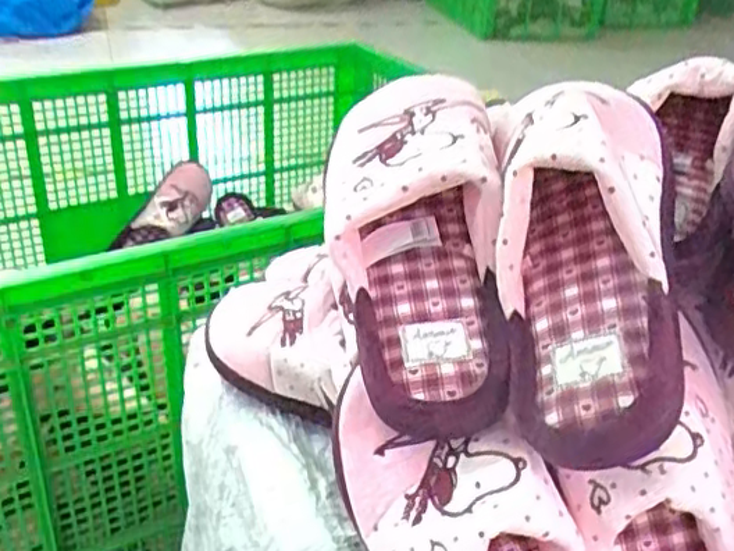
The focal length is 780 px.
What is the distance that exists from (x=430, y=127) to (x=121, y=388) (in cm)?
54.4

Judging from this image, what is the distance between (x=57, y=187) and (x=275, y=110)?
0.45 meters

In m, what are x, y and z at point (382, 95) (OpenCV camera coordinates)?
(0.010, -0.115, 0.499)

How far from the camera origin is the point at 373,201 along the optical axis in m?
0.41

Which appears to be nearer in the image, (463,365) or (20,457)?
(463,365)

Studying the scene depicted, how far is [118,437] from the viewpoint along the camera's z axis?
0.87 metres

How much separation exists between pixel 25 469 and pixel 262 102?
0.92 metres

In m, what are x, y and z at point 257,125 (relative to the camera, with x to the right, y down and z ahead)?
(-0.224, -0.307, 1.613)

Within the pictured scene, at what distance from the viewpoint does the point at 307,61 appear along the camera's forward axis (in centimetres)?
146.7

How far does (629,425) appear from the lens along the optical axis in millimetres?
333

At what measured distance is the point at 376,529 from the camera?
38.5 centimetres

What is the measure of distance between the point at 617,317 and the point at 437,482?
11.7cm

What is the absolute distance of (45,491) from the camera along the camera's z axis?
32.98 inches

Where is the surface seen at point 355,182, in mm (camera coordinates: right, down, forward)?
(-6, -51, 431)

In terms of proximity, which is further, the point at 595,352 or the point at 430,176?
the point at 430,176

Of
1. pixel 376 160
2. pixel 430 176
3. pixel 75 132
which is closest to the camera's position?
pixel 430 176

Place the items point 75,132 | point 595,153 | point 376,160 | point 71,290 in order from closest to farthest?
point 595,153
point 376,160
point 71,290
point 75,132

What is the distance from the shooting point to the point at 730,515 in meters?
0.38

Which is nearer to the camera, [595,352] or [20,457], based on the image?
[595,352]

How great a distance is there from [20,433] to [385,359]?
1.802ft

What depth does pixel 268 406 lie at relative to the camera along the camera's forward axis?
0.58 metres

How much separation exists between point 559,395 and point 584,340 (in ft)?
0.10

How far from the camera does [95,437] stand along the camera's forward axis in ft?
2.79
